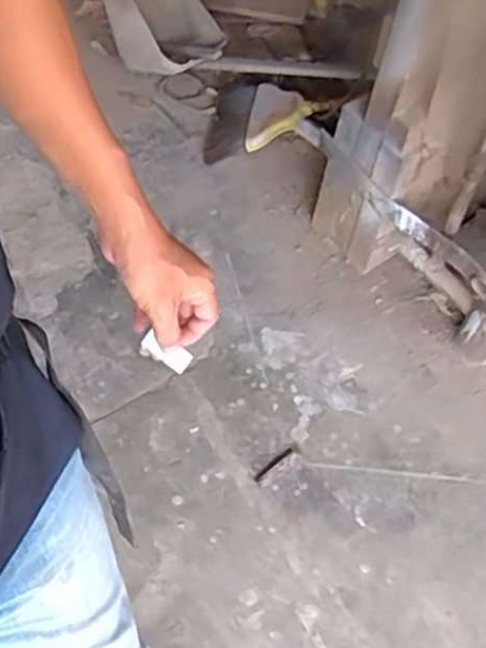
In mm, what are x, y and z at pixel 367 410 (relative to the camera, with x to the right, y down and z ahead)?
(238, 172, 1445)

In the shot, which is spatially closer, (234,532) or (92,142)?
(92,142)

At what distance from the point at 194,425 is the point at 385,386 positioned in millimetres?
392

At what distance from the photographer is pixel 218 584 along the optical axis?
1.22 m

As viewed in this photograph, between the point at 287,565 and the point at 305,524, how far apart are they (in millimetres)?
82

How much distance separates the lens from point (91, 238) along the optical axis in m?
1.64

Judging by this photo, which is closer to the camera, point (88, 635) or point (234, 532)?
point (88, 635)

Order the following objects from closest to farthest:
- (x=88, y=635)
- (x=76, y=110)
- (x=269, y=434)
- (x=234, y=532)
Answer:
(x=76, y=110)
(x=88, y=635)
(x=234, y=532)
(x=269, y=434)

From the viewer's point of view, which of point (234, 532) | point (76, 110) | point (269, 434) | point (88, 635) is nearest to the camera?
point (76, 110)

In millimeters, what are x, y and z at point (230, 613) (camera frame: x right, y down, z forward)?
(-24, 483, 1185)

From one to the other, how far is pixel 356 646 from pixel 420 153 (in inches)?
34.65

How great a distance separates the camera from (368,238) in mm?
1567

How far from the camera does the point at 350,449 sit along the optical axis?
1.40 metres

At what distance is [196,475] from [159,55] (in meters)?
1.17

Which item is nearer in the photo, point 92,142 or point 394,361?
point 92,142

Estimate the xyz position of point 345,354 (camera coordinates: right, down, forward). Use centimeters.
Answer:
(20.6, 6.6, 152.4)

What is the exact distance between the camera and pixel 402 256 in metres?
1.62

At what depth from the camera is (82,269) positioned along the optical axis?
1.60 meters

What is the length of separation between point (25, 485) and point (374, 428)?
1.04m

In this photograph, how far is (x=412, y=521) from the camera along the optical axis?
130.8cm

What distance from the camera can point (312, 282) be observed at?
5.320ft

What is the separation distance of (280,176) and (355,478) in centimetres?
88.3

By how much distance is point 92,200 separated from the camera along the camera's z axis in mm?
517
